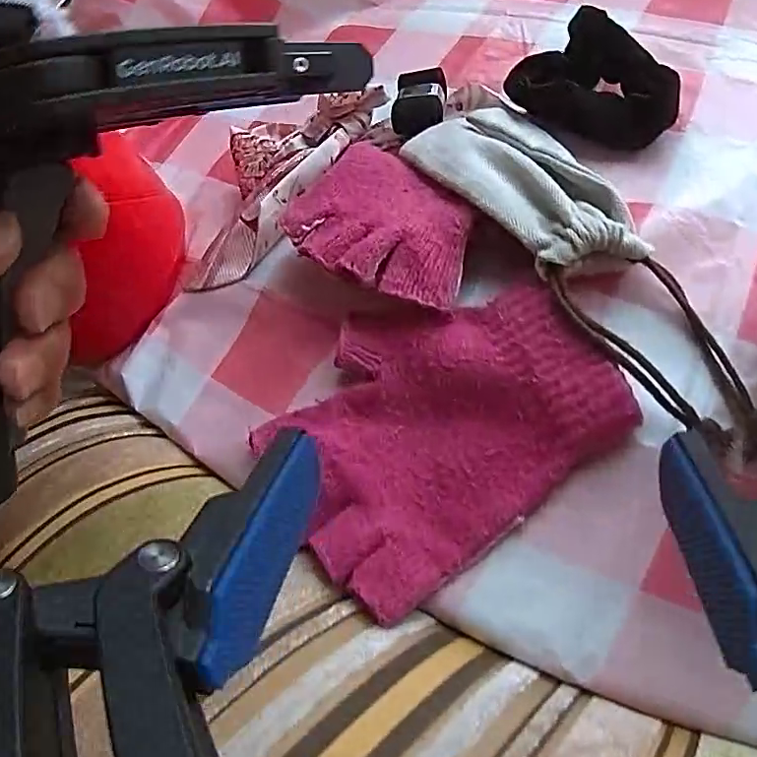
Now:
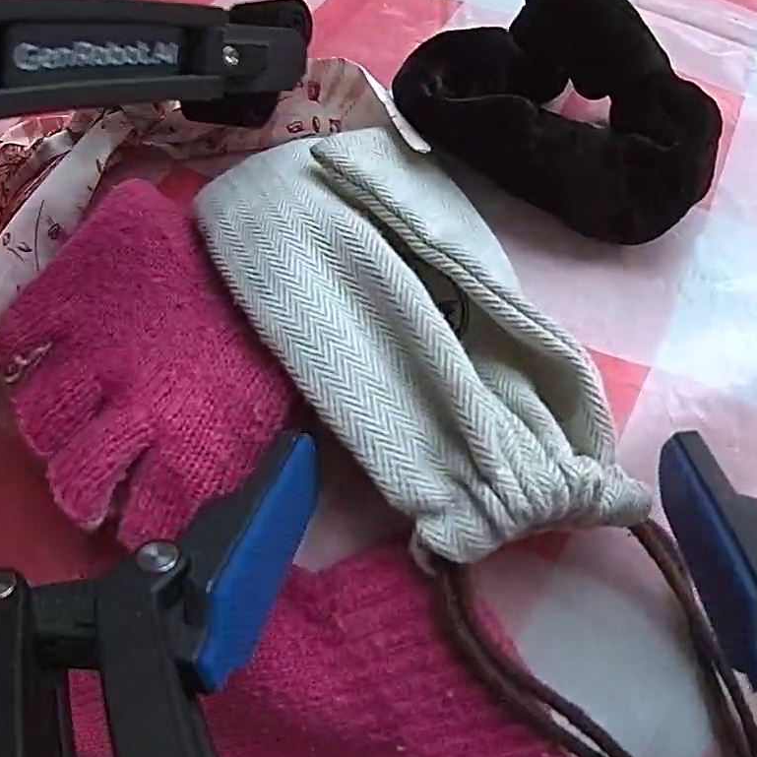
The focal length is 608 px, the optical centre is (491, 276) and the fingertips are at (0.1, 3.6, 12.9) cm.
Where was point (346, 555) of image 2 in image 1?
[502, 291]
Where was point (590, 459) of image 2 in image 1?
[618, 222]
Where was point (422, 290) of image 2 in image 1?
[531, 161]
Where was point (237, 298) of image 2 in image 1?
[439, 179]
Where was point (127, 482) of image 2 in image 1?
[386, 260]
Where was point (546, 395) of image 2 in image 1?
[595, 202]
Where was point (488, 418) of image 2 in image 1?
[567, 205]
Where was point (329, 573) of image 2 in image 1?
[493, 301]
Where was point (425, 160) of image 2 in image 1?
[524, 118]
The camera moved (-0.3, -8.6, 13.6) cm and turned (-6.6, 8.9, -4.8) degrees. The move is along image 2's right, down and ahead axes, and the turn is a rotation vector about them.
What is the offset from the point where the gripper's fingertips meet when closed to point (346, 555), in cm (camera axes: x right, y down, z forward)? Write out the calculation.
Match in image 1: (502, 291)
Lens distortion: too large to triangulate
Depth by eye ≈ 12.3 cm
Right of the camera ≈ -3.2 cm
Down from the camera ≈ 6.3 cm
From the fingertips = (right, down, depth) - fingertips = (-3.2, 6.3, 12.3) - (0.1, 3.6, 12.9) = (-3.3, 2.7, -0.6) cm
If I closed now, would that point be between the fingertips? no
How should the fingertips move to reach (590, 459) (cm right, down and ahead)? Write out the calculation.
Match in image 1: (618, 222)
Lens distortion: small
With the camera's turn undone = (618, 222) rotated by (6.6, -8.9, 4.8) degrees = (530, 159)
Disparity in y = 159 - 459 = -300 px
Pixels from centre = 159 - 276 = -117 px
Depth = (focal length * move down - pixels from centre * move ahead) / disparity = (608 * (-8.6) - (-117) * 13.6) / (-300) = (-5228.8 - (-1591.2)) / (-300) = -3637.6 / (-300) = 12.1 cm
Right of the camera ≈ 2.1 cm
Down from the camera ≈ 3.8 cm
From the fingertips = (right, down, depth) - fingertips = (2.1, 3.8, 12.1) - (0.1, 3.6, 12.9) = (2.0, 0.2, -0.8) cm
If I closed now, would that point be between the fingertips? yes
